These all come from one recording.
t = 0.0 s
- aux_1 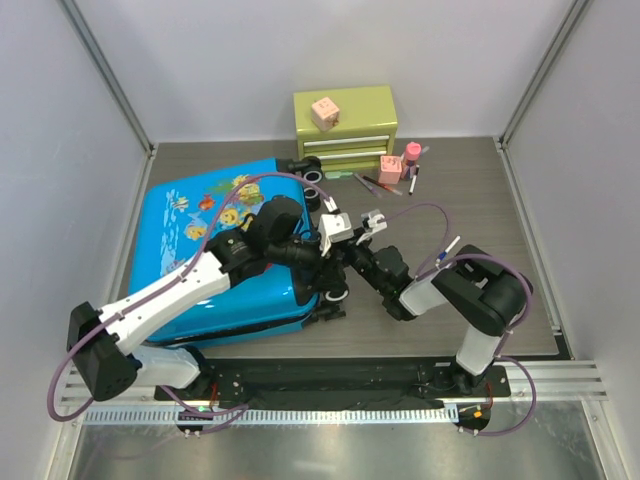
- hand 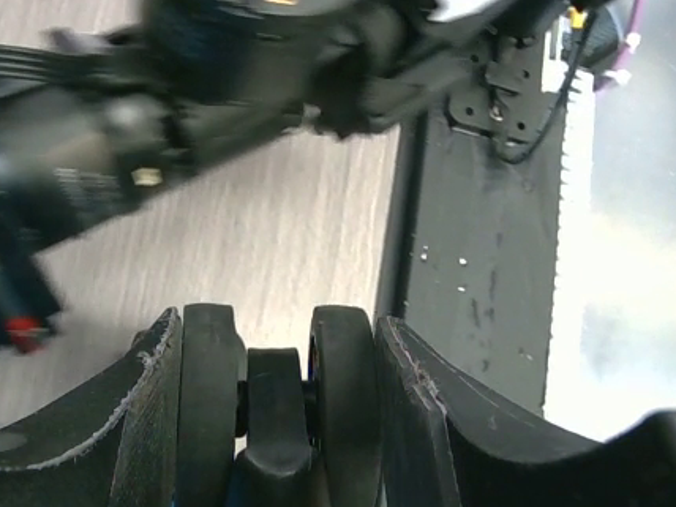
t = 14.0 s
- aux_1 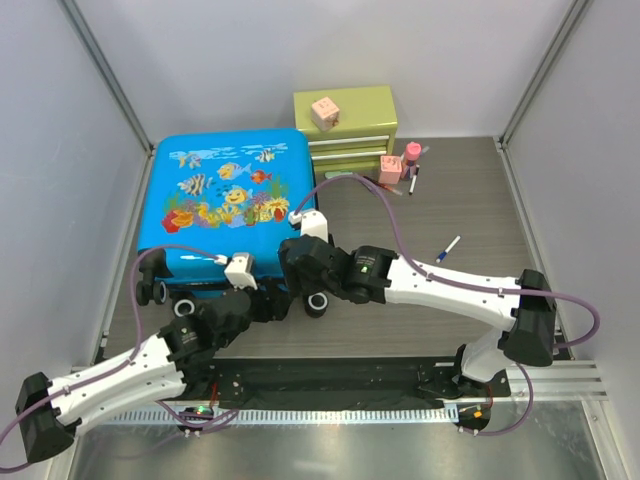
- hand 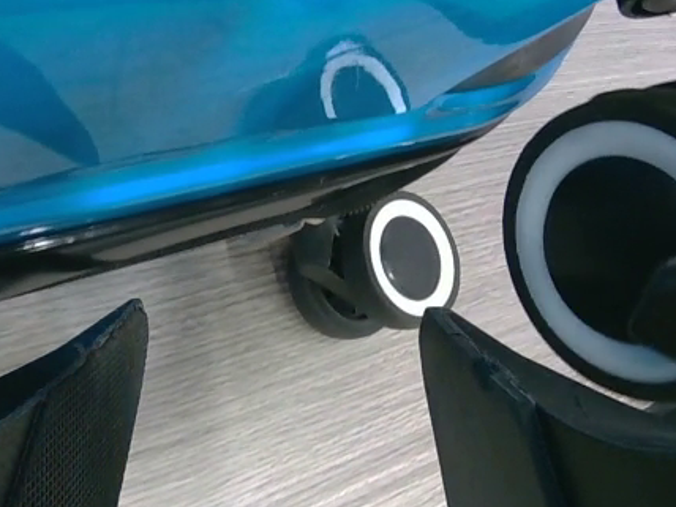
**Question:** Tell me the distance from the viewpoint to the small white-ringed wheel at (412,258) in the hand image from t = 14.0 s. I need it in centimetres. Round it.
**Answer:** 24

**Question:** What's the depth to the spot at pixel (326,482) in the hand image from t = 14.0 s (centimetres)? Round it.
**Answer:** 26

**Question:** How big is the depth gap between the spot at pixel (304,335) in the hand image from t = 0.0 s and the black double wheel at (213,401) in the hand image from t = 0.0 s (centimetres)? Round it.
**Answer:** 24

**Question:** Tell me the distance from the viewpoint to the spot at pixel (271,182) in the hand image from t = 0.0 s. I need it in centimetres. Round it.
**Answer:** 38

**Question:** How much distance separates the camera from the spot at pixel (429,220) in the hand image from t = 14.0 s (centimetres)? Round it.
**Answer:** 25

